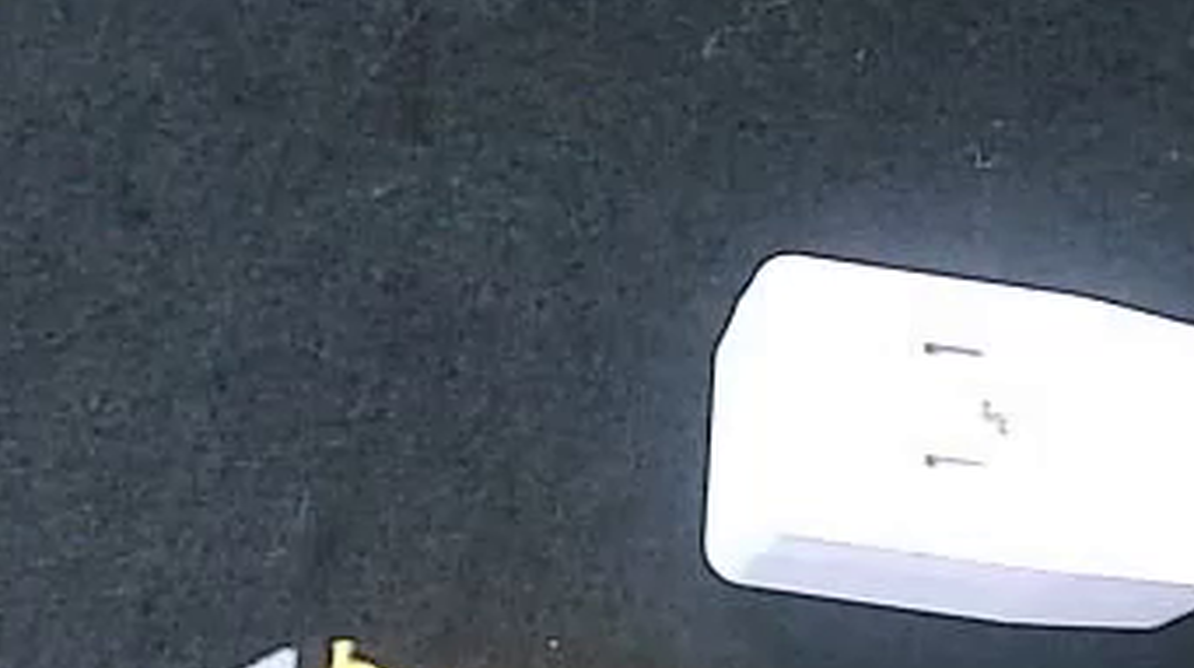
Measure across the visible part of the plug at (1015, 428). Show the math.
Actual size ≈ 3.2 cm
Edges: (988, 617), (1035, 291)
Apparent size = √((1035 − 988)² + (617 − 291)²) = 329 px
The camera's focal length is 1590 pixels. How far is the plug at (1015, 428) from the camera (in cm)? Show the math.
Distance = focal length × actual size / apparent size = 1590 × 3.2 / 329 = 15.5 cm
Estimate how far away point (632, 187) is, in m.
0.185
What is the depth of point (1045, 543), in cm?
14.8
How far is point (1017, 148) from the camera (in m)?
0.183
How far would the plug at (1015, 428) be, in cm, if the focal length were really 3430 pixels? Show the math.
Distance = focal length × actual size / apparent size = 3430 × 3.2 / 329 = 33.4 cm
